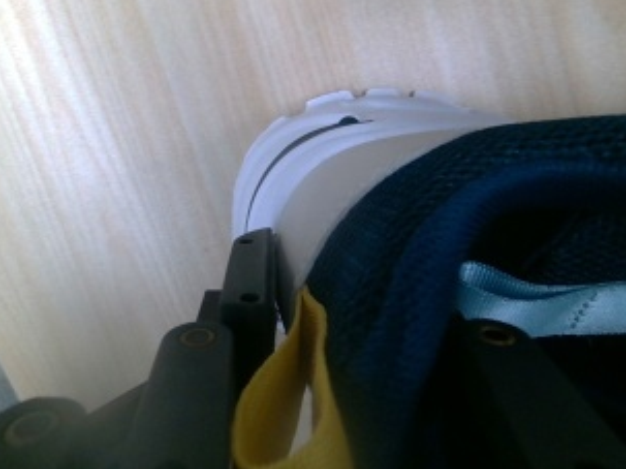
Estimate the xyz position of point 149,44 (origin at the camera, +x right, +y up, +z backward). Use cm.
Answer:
(-5.2, 6.0, -13.8)

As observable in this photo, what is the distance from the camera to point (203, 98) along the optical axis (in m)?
0.143

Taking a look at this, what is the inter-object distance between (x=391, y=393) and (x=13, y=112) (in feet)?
0.496

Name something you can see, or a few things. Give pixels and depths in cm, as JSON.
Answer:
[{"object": "navy sneaker", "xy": [565, 186], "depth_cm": 7.8}]

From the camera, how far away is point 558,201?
0.080 metres

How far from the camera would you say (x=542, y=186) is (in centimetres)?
7.8

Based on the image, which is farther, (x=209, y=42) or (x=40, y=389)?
(x=40, y=389)

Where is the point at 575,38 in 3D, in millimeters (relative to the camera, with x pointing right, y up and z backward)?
(76, 57, -136)

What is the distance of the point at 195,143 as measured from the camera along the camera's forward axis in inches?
5.78

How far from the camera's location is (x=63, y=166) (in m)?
0.149

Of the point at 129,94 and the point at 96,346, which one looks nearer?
the point at 129,94

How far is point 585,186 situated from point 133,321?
15.0cm

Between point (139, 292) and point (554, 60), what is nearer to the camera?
point (554, 60)

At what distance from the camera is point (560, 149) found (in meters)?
0.078

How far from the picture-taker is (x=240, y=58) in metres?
0.139

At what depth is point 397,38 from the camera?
136mm

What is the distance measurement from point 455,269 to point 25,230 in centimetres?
15.3

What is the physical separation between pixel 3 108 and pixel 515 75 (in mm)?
165
